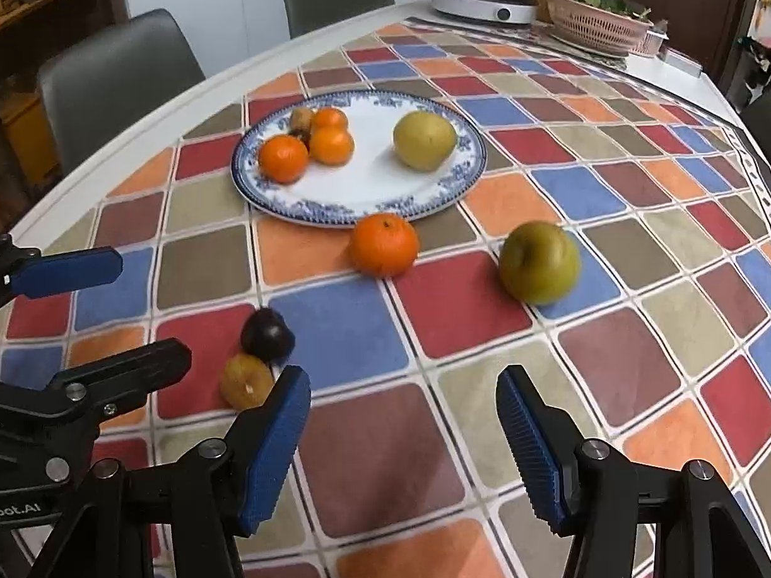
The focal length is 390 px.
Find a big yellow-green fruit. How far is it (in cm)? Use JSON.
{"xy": [423, 137], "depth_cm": 27.8}
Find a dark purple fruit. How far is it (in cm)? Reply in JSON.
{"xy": [265, 336], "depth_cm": 18.2}
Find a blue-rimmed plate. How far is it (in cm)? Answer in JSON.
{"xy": [374, 182], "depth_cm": 29.7}
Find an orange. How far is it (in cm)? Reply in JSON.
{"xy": [283, 157], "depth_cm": 27.4}
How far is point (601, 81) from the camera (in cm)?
52.0
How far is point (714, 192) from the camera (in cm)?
33.5
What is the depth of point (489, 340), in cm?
21.0
